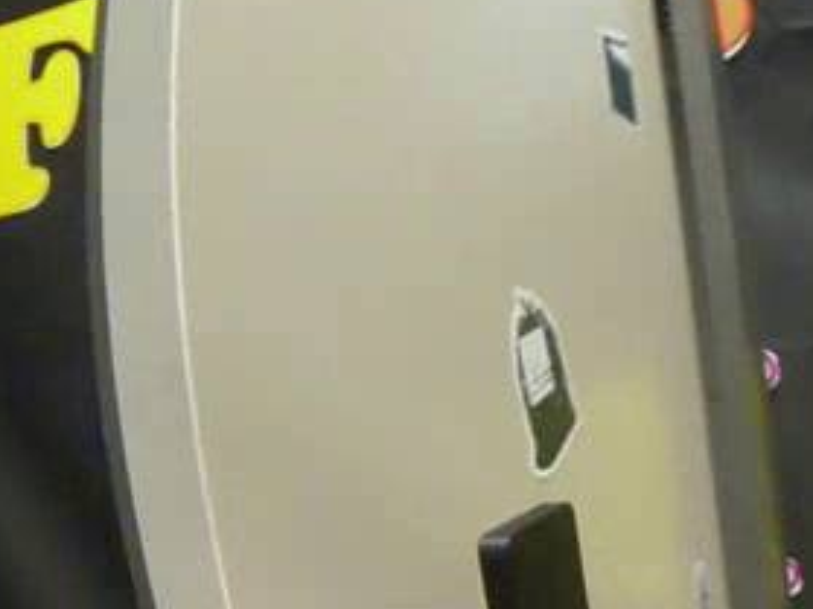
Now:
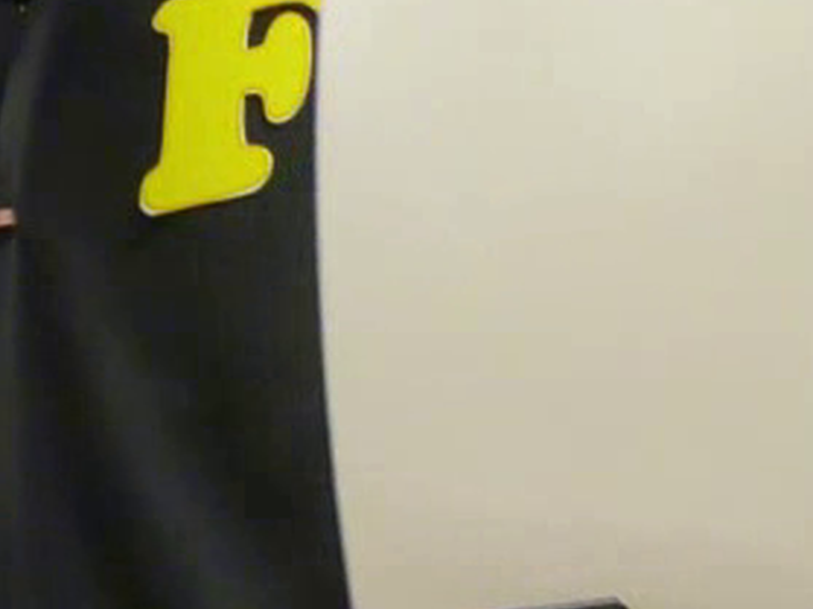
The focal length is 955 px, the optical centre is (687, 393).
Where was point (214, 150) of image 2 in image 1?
[3, 171]
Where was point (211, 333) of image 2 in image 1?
[12, 325]
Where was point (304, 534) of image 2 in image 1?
[77, 493]
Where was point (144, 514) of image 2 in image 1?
out of view
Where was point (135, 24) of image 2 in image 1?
out of view
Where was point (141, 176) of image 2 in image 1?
out of view
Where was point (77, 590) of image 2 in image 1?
out of view
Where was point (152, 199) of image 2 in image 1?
out of view
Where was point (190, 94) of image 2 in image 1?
out of view
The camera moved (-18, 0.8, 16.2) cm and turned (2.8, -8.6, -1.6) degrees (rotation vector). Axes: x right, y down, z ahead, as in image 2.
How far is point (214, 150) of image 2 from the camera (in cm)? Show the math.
Same point in image 1: (3, 171)
Lens distortion: too large to triangulate
Depth ≈ 82.6 cm
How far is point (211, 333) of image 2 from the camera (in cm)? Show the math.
Same point in image 1: (12, 325)
Lens distortion: too large to triangulate
Depth ≈ 80.9 cm
